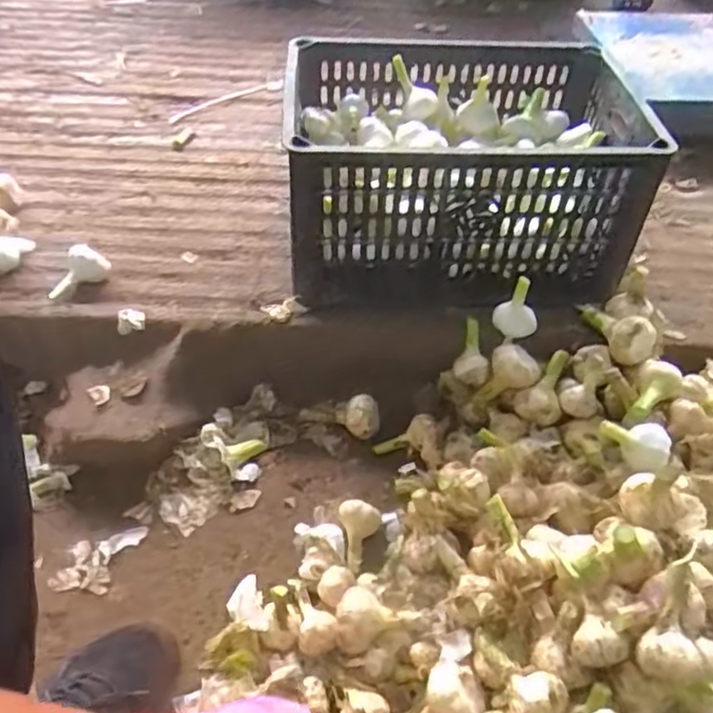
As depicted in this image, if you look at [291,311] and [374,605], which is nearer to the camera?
[374,605]

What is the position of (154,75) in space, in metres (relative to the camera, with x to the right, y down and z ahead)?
(-0.404, -0.561, 1.335)

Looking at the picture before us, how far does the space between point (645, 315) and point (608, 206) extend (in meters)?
0.15

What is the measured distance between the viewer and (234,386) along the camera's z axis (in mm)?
1003

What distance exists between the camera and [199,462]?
83.3 centimetres

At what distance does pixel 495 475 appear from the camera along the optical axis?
0.77m

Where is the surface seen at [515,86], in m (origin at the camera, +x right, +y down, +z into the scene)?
(0.225, -0.383, 0.948)

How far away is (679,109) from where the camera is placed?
1094 mm

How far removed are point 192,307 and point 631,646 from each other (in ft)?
2.05

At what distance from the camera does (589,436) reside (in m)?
0.79

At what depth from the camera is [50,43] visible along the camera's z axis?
4.581 feet

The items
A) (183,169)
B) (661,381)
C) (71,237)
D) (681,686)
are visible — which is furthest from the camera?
(183,169)

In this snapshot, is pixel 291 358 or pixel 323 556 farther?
pixel 291 358

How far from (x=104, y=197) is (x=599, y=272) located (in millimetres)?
748

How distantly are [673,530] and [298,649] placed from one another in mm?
389

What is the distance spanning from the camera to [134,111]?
121.8cm

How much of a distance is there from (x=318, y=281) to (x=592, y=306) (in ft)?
1.17

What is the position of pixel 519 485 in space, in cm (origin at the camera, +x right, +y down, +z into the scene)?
(18.2, 14.4, 74.7)

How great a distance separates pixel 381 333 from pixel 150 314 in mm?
304

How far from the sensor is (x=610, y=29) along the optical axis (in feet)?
4.17

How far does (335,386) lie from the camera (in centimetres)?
98.3

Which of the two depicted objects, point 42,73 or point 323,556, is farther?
point 42,73

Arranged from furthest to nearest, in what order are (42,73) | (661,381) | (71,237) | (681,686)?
(42,73) → (71,237) → (661,381) → (681,686)
